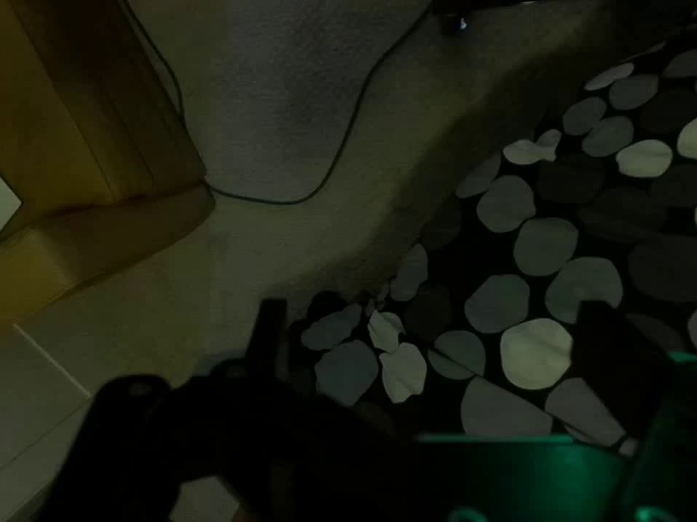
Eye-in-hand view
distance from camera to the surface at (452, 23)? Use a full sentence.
The distance between the camera and the surface at (452, 23) comes out to 1.19 m.
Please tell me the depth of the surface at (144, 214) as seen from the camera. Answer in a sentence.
Relative to the camera, the surface at (144, 214) sits at a depth of 1.14 m.
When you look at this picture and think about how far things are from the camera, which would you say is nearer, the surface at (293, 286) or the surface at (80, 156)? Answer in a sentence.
Comparing the surface at (293, 286) with the surface at (80, 156), the nearer to the camera is the surface at (80, 156).
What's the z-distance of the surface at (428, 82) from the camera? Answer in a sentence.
The estimated depth of the surface at (428, 82) from the camera is 1.24 m.
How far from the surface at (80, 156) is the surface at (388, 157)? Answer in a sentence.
The distance of the surface at (388, 157) from the surface at (80, 156) is about 0.69 m.
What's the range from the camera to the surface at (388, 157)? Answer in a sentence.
Relative to the camera, the surface at (388, 157) sits at a depth of 1.32 m.
